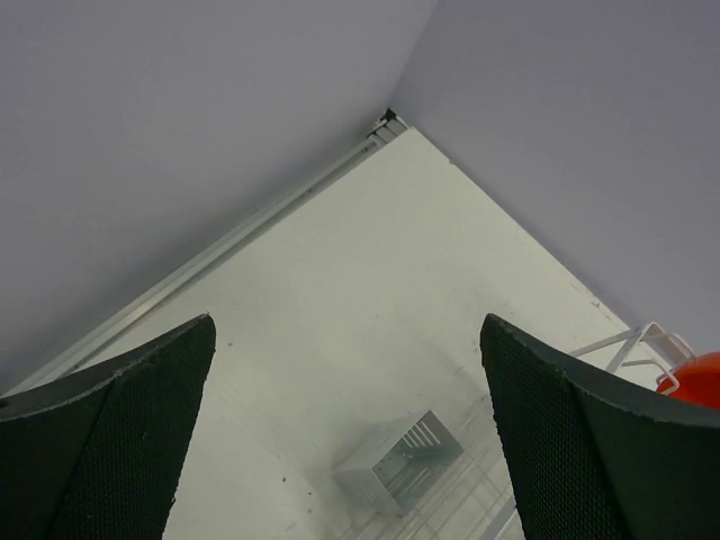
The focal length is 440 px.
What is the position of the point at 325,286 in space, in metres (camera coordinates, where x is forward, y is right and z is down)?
(0.555, -0.052, 0.016)

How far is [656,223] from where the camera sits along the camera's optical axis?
0.573 m

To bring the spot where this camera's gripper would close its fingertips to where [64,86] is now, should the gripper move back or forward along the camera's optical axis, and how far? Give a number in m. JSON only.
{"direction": "forward", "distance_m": 0.100}

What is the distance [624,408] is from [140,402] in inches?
3.93

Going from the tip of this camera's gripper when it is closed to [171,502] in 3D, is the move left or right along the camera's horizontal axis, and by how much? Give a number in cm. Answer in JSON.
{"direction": "left", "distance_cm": 4.5}

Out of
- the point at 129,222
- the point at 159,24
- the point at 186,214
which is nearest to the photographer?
the point at 159,24

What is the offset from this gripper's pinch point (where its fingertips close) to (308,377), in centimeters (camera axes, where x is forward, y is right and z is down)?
(34.9, -5.8, 9.3)

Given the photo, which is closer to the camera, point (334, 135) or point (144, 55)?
point (144, 55)

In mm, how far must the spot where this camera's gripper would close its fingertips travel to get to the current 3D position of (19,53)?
224

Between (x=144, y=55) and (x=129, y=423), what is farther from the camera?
(x=144, y=55)

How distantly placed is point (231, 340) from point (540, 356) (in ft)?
1.399

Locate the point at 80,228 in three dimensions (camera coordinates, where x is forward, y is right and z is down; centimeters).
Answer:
(35.2, -23.3, -3.6)

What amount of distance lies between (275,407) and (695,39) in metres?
0.575

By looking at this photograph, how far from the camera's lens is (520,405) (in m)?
0.115

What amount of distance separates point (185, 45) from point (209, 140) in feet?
0.366

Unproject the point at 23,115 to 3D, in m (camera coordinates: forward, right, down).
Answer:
(0.243, -0.193, -0.089)

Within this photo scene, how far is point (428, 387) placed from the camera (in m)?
0.541

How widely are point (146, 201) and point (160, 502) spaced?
0.343 metres

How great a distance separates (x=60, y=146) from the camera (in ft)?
0.910

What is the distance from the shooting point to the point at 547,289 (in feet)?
2.205

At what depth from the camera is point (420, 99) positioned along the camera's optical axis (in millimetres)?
675

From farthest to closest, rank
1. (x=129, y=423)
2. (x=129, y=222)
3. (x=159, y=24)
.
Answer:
(x=129, y=222)
(x=159, y=24)
(x=129, y=423)

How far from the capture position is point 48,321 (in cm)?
40.8

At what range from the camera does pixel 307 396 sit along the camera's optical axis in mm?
488

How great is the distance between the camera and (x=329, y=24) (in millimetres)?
405

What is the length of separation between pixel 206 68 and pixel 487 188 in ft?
1.610

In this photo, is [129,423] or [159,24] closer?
[129,423]
